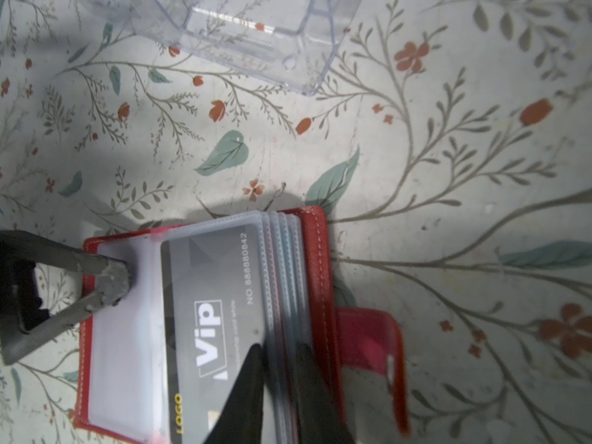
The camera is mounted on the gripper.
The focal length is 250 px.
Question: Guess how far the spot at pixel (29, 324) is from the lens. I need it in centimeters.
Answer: ~12.1 centimeters.

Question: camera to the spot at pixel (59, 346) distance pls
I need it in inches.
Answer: ~6.4 inches.

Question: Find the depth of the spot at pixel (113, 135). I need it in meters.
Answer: ~0.164 meters.

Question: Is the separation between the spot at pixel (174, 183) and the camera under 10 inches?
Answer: Yep.

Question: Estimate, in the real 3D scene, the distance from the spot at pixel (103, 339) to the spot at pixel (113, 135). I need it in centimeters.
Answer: ~12.2 centimeters.

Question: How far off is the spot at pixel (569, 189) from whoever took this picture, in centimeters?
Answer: ~8.8 centimeters.

